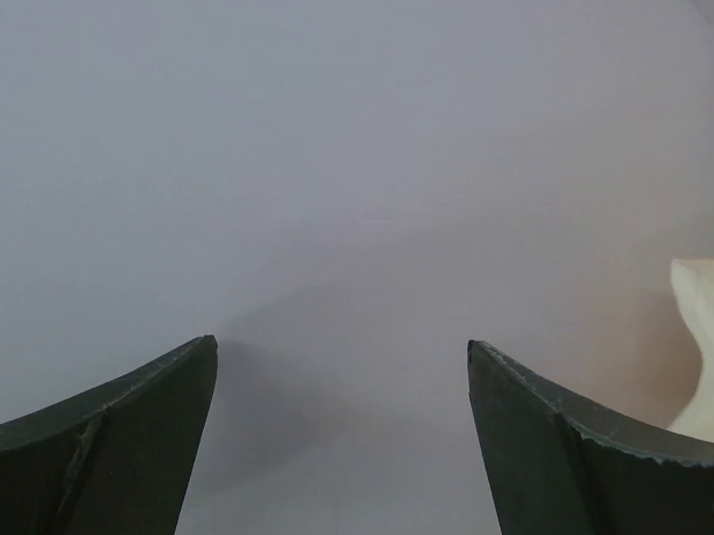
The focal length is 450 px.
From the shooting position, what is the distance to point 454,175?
21.2cm

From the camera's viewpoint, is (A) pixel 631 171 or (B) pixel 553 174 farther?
(A) pixel 631 171

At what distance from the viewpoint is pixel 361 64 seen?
18.6cm

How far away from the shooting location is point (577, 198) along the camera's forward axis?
0.888 feet

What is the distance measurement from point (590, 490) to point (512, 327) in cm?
16.7

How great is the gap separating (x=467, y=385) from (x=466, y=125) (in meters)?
0.124

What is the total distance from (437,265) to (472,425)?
7.6cm

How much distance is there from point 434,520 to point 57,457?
0.546 ft

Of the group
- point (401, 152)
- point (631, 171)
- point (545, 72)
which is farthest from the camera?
point (631, 171)

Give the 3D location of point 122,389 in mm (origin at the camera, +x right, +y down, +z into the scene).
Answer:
(-50, 26, 96)

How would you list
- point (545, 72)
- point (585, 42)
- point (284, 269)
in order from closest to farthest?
1. point (284, 269)
2. point (545, 72)
3. point (585, 42)

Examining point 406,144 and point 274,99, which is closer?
point 274,99

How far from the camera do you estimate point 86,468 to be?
7.6 cm

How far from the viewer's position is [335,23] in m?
0.180

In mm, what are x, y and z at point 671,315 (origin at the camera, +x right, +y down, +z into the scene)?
(227, 35, 319)

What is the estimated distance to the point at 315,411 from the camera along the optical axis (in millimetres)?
164

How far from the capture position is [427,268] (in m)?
0.198

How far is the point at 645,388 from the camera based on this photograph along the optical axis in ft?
0.945

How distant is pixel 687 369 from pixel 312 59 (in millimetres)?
310

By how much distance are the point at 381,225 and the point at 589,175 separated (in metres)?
0.169

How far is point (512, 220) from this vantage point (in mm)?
234

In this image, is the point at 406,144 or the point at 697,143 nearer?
the point at 406,144

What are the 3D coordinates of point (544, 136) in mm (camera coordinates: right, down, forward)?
(107, -75, 255)
